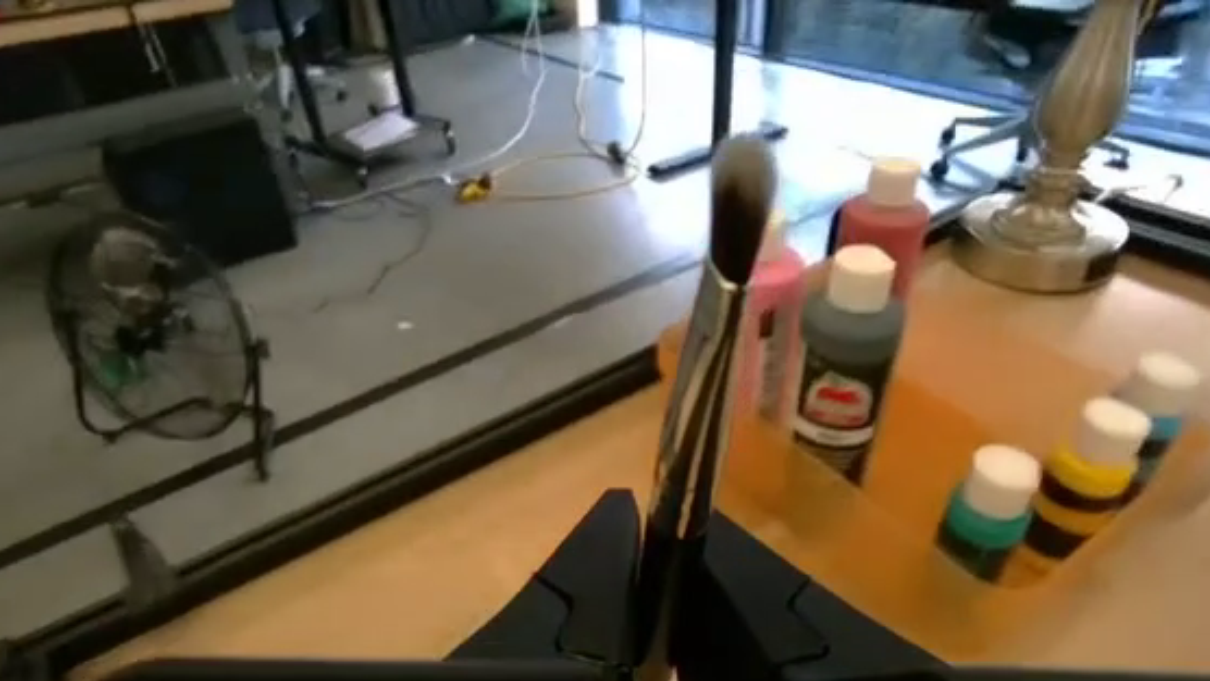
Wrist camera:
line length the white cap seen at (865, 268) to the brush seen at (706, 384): 27.9 cm
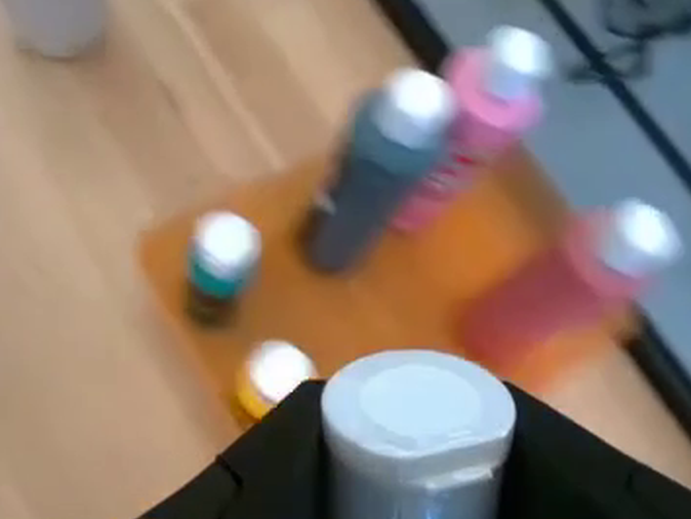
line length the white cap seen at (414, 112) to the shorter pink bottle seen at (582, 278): 11.6 cm
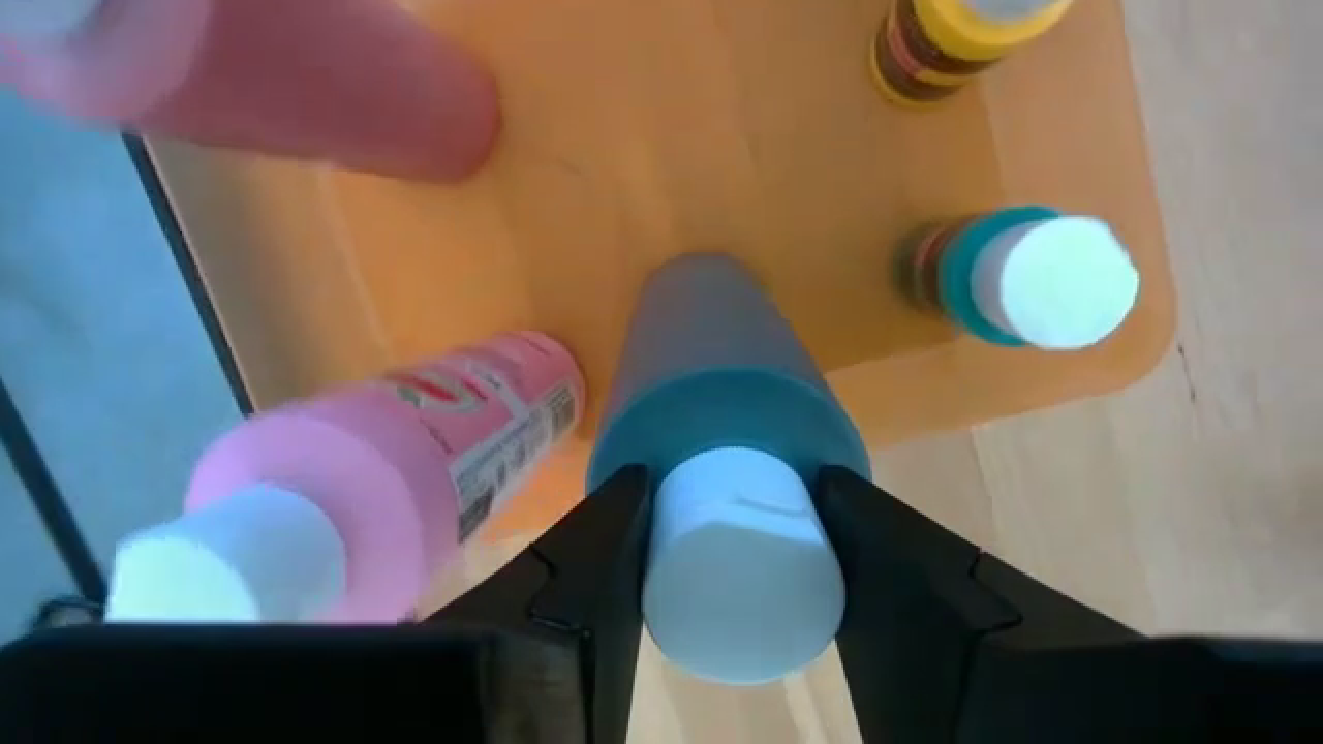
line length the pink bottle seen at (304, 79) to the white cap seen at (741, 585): 13.5 cm
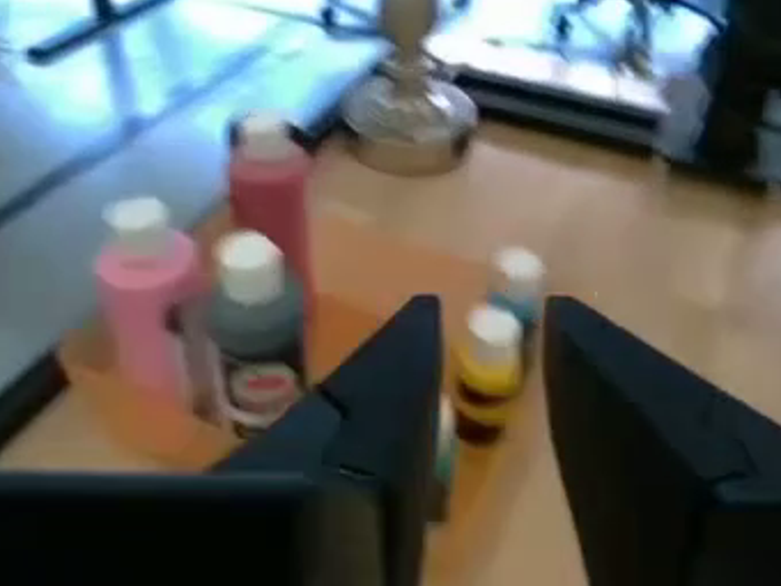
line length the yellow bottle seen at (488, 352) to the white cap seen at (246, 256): 14.0 cm
